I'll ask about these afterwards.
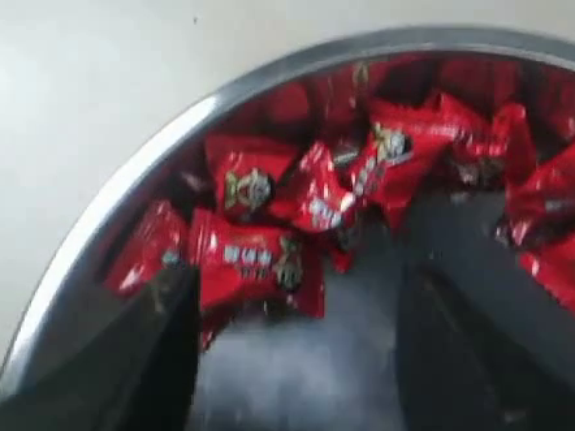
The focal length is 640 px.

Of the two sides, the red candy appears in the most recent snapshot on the left.
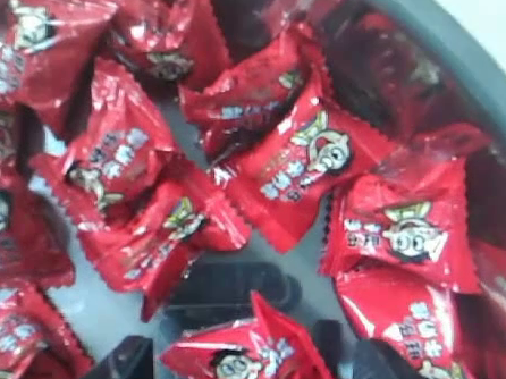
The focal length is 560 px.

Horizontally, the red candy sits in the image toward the left.
